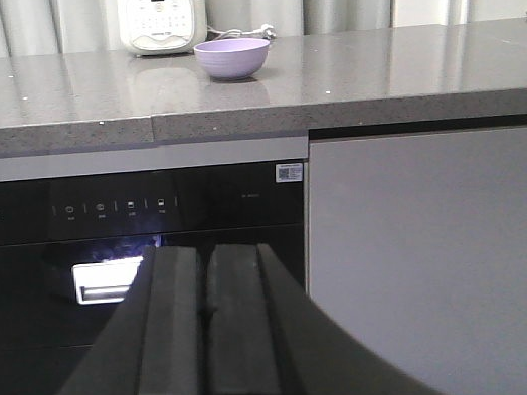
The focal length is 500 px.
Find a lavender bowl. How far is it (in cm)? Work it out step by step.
Location: (230, 59)
Endpoints: (197, 59), (265, 59)
Apparent span = 265 - 197 = 68 px
Physical span ≈ 11.6 cm
Depth = focal length · physical span / apparent span = 500 · 11.6 / 68 = 85.3 cm
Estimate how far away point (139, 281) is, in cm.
9.9
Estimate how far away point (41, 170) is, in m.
0.76
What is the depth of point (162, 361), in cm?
7.5
